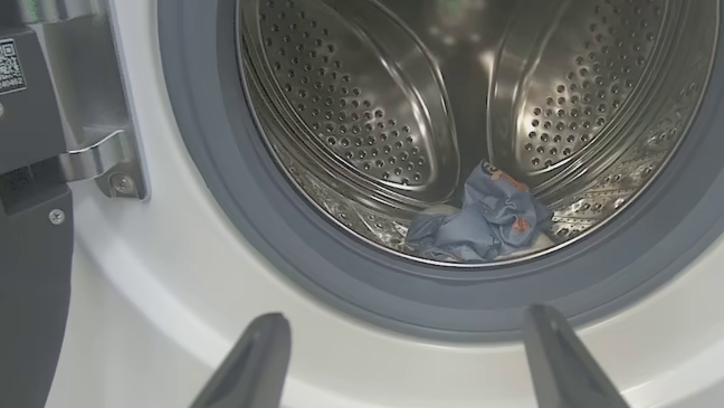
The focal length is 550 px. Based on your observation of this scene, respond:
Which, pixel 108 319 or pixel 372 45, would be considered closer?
pixel 108 319

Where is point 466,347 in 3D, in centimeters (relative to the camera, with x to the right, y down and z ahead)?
(7.1, 9.9, 36.6)

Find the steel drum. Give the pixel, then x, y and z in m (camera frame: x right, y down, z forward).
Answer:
[469, 112], at (0.129, -0.107, 0.661)

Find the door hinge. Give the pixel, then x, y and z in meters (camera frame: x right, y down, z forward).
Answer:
(82,60), at (-0.140, -0.071, 0.299)

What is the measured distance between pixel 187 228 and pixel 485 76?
41.8 cm

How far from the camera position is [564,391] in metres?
0.078

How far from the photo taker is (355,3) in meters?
0.631

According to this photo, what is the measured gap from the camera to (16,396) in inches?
10.93

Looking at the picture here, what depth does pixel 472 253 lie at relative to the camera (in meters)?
0.446

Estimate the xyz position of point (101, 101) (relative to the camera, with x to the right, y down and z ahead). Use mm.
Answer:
(-136, -53, 309)

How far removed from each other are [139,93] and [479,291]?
242 millimetres

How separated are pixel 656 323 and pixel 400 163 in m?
0.411

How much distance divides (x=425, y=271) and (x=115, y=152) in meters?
0.219

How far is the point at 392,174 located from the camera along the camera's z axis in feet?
2.324

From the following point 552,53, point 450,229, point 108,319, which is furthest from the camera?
point 552,53

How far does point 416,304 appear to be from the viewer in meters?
0.357

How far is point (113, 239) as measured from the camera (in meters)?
0.348

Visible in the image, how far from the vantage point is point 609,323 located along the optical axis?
346 mm
